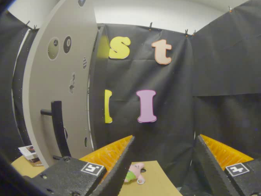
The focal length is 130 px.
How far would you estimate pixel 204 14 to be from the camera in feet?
3.715

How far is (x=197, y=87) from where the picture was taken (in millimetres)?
907

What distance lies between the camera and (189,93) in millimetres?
988

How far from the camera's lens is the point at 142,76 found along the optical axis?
3.253ft

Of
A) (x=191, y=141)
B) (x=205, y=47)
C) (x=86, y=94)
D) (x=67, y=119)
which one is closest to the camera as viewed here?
(x=67, y=119)

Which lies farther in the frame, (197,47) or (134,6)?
(134,6)

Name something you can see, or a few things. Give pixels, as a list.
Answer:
- small printed box (29, 153)

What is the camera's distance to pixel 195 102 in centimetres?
97.3

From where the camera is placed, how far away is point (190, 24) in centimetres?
111.1

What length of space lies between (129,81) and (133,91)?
102 mm

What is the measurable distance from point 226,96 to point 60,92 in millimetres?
817

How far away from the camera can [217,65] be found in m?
0.668

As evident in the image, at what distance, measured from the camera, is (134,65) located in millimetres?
997

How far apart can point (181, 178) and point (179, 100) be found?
0.924 m

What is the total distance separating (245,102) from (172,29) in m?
1.039

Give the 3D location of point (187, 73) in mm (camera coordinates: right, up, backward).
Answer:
(483, 245, -993)

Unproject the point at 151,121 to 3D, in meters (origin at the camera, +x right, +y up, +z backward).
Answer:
(0.154, -0.203, -0.966)

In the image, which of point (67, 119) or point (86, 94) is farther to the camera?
point (86, 94)
